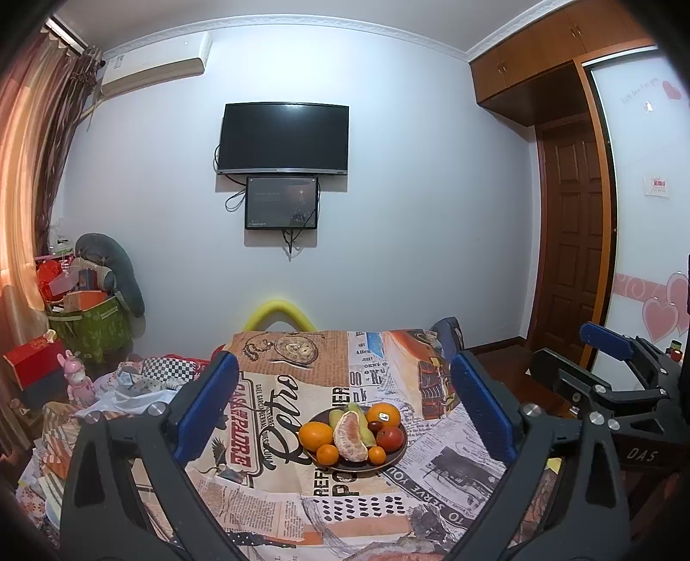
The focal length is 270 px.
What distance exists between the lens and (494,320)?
195.5cm

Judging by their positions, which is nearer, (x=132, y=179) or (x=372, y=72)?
(x=132, y=179)

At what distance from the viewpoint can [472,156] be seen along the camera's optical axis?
65.00 inches

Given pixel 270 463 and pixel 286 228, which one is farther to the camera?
pixel 286 228

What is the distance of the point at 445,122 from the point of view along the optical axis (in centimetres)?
156.0

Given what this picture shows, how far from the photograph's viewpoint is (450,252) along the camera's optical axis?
5.670ft

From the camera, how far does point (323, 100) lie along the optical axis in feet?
4.472

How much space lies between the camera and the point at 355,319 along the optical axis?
1645mm

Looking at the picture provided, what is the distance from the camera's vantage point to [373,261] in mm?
1607

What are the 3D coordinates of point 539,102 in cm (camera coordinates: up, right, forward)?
(130.4, 143.2, 123.3)

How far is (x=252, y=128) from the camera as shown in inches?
48.94

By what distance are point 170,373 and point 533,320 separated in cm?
258.4

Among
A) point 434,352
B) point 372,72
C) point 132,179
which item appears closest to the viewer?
point 434,352

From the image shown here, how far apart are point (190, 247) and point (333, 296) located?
2.970 ft

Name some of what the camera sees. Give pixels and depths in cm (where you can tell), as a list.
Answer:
- wooden door (569, 242): 152.3 cm
- green box (93, 328)
- peeled citrus (352, 436): 39.0 cm
- red apple (390, 438): 39.2 cm
- printed cloth (276, 496): 29.2 cm
- pink toy (78, 380)

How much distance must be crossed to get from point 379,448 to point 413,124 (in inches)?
70.05

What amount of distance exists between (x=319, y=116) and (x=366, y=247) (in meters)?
0.833

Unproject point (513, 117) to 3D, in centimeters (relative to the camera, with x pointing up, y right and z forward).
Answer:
(139.4, 145.9, 164.6)
